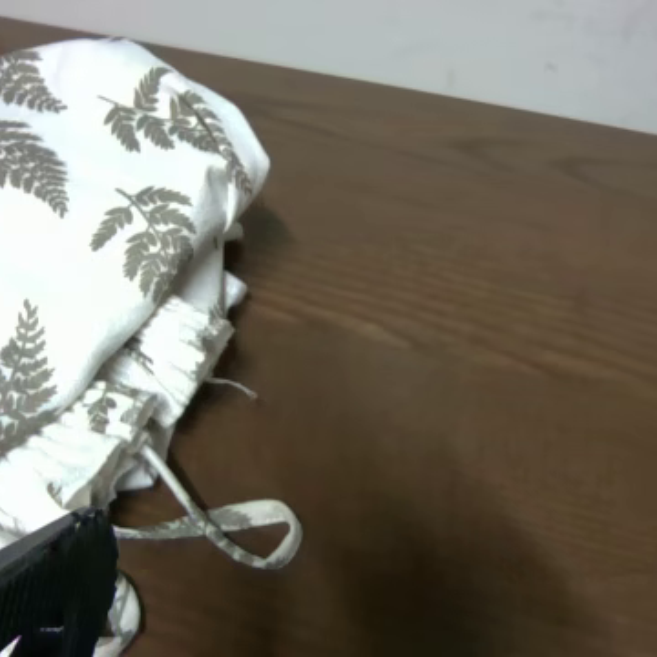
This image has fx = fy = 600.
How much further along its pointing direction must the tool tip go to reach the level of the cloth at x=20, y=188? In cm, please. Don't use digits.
Seventeen centimetres
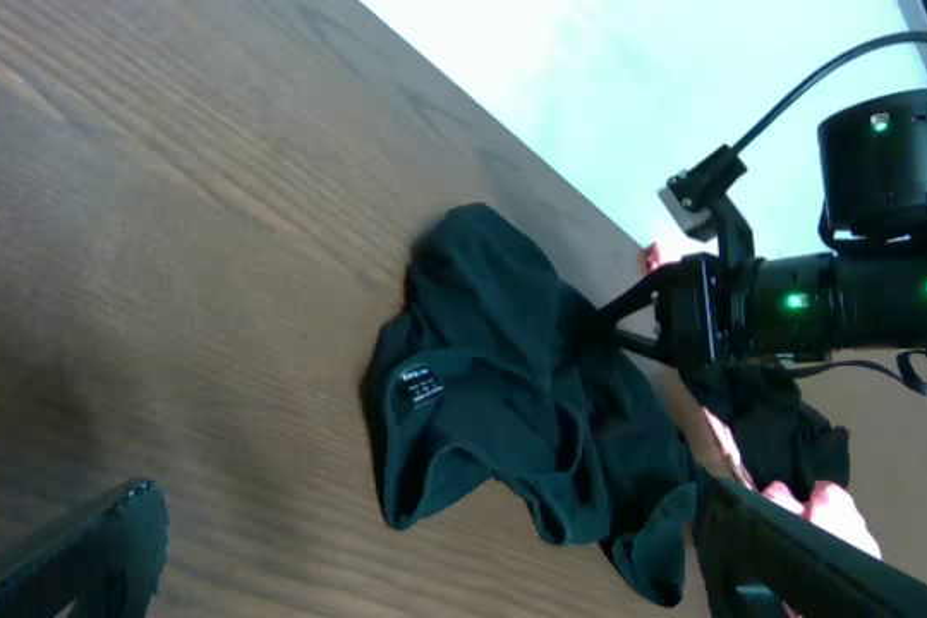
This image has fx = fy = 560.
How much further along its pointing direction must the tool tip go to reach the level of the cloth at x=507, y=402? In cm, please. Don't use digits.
Twenty-two centimetres
